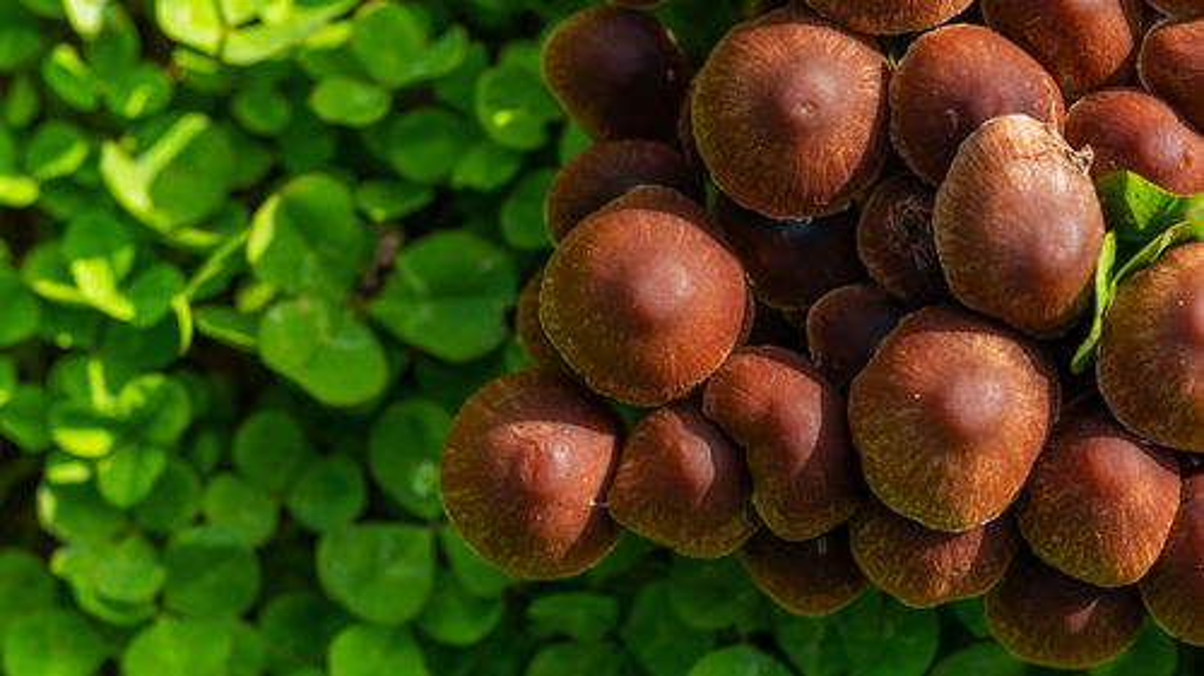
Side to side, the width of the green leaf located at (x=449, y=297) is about 2.1 centimetres.
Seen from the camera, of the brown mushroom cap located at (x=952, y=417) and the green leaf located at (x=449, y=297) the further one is the green leaf.
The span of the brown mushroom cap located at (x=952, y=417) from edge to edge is 2.6 centimetres.
